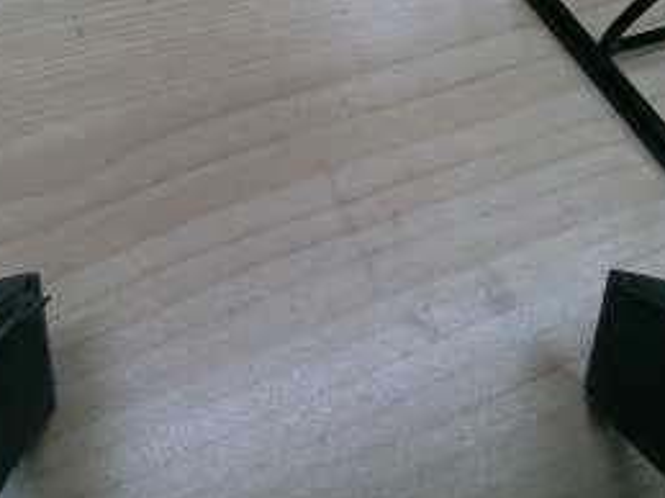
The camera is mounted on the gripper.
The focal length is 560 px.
Is the distance from the camera to point [80, 237] greater than the distance to point [368, 37]?
=> no
Is the distance from the camera to point [645, 440] greater than the distance to point [391, 229]?
=> no
Is the distance from the camera to point [607, 16] greater than the distance to point [175, 219]?
=> yes
Work out how far point [175, 219] is from point [630, 329]. (in cm)
=> 8.0 centimeters
Estimate the distance from the camera to point [630, 329]. (in cm)
=> 8.3 centimeters
So how far is point [80, 237] from point [645, 440]? (in cm)
=> 10.0 centimeters
Next, the distance between point [391, 229] and point [607, 16]. (in cm)
=> 8.4 centimeters
